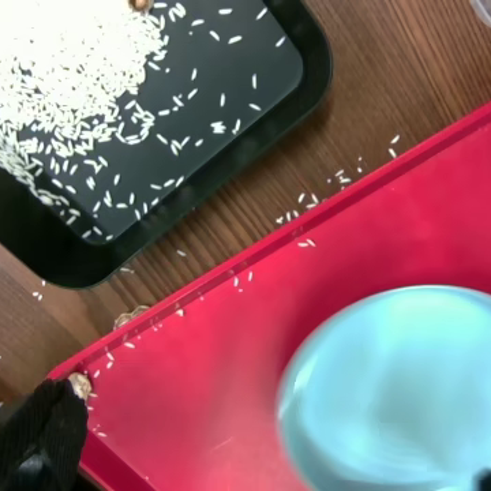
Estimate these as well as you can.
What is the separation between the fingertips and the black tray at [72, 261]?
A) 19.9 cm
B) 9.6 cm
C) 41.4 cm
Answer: A
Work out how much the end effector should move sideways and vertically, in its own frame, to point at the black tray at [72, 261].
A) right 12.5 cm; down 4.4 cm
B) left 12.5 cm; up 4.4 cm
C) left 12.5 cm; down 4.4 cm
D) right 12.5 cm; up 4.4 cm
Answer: C
